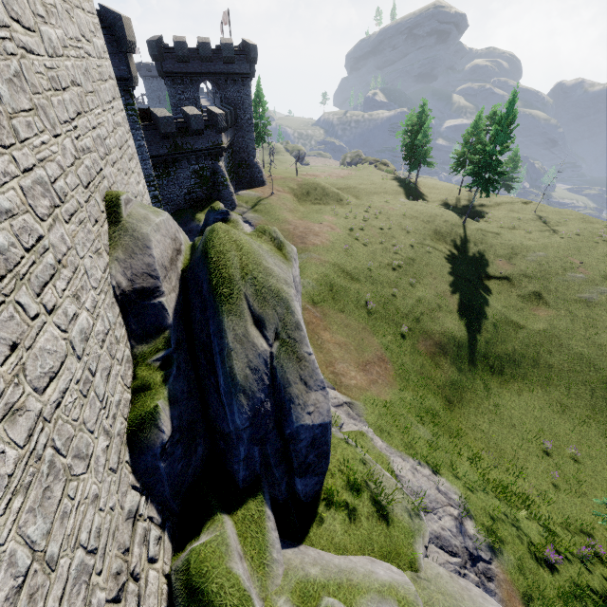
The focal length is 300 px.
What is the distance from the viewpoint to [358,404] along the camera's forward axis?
16.8 metres

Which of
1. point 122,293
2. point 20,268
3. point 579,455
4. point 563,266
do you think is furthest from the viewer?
point 563,266

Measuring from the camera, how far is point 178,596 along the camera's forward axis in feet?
16.4

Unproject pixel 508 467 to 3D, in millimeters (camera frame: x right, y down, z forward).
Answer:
(12675, 10099, 18734)

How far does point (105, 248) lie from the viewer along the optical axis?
6.12m

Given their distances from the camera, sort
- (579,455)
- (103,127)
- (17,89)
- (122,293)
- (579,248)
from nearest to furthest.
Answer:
(17,89) → (122,293) → (103,127) → (579,455) → (579,248)

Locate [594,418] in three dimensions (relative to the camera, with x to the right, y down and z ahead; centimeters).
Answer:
(2110, 836, 2203)

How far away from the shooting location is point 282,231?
32.3m

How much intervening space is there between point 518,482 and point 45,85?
25138 millimetres

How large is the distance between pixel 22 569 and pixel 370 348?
2062cm

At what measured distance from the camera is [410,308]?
2705cm

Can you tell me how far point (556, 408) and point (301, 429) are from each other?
24963mm

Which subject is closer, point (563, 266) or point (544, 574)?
point (544, 574)

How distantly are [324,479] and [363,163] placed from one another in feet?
268

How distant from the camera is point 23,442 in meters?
3.08

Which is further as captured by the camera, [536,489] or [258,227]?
[536,489]

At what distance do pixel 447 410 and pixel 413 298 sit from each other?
426 inches

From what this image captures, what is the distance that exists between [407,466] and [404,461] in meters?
0.23

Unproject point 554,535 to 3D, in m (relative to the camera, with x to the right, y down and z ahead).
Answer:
(11.14, 10.30, 13.48)

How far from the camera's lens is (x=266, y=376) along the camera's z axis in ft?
23.5

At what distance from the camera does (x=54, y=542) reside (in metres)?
3.29

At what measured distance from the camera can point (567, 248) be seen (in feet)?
121

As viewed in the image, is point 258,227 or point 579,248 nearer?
point 258,227
